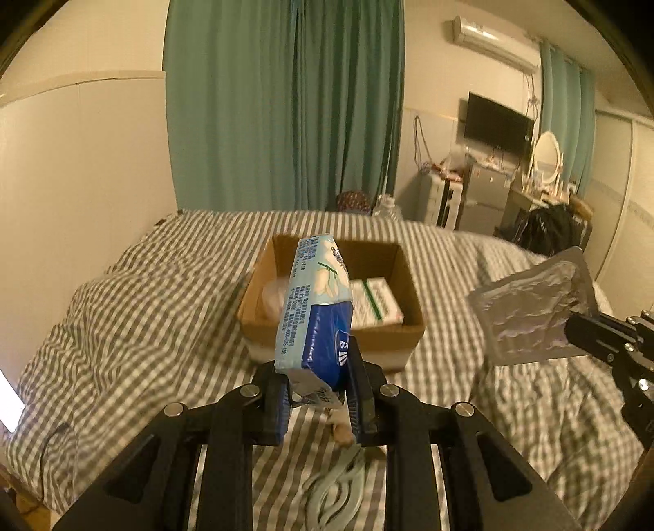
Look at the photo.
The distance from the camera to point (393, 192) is 2119 mm.
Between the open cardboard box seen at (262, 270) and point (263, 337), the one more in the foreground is point (263, 337).
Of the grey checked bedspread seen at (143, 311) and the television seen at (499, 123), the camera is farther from the television.
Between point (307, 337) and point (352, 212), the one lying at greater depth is point (352, 212).
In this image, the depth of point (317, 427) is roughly 271 mm.
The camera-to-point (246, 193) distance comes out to 1311 mm.
